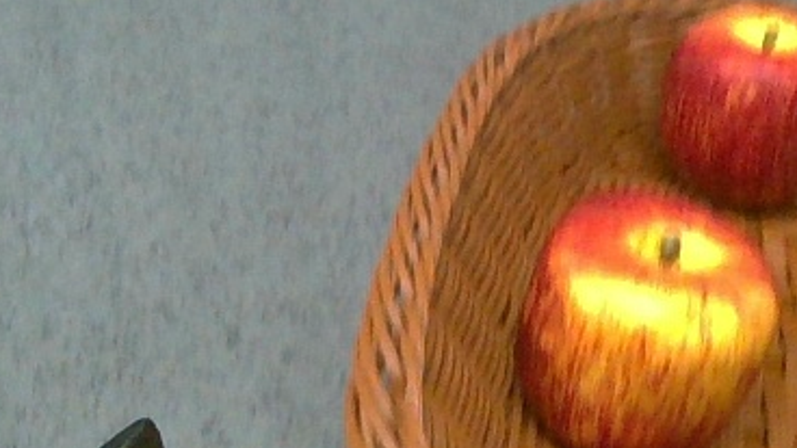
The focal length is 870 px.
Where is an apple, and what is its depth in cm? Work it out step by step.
Position in the image: (648, 312)
Edge pixels: (531, 281), (753, 380)
Size in pixels = √((753 - 531)² + (380 - 281)²) = 243 px
True size ≈ 6.2 cm
Distance = focal length · true size / size in pixels = 870 · 6.2 / 243 = 22.2 cm
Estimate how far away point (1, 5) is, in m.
0.43
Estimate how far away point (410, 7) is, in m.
0.47
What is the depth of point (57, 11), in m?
0.43
